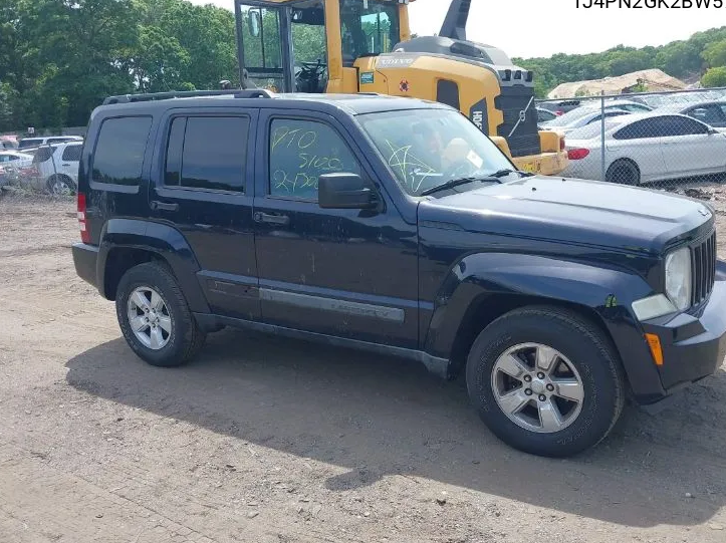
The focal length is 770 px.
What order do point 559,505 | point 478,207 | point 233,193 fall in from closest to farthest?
point 559,505 → point 478,207 → point 233,193

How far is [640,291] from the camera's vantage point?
3963 mm

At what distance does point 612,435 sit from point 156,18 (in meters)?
71.5

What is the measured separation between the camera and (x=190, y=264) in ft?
18.8

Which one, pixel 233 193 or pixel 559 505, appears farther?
pixel 233 193

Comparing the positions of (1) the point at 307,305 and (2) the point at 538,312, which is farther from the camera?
(1) the point at 307,305

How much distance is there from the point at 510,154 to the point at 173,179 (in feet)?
20.2

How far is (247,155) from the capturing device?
5383 mm

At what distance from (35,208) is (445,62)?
33.2 feet

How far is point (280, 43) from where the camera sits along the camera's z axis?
11.0m

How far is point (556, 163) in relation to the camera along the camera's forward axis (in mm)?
11459

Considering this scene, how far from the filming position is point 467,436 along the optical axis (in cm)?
463

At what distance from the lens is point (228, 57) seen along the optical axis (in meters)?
65.6

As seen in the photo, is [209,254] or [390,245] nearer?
[390,245]

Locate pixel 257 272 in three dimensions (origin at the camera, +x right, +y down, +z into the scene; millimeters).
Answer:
(-738, 8, 5387)

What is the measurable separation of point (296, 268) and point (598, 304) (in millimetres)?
2069

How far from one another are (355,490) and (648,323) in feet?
5.78

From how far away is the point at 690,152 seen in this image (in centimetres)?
1402

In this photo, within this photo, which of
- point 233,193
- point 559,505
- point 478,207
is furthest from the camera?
point 233,193

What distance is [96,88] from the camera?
180 feet

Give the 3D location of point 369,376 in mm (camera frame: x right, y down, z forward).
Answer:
(45, 783, 5679)

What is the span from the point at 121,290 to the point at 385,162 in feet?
8.66

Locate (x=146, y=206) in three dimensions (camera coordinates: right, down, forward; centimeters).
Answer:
(-166, -50, 590)
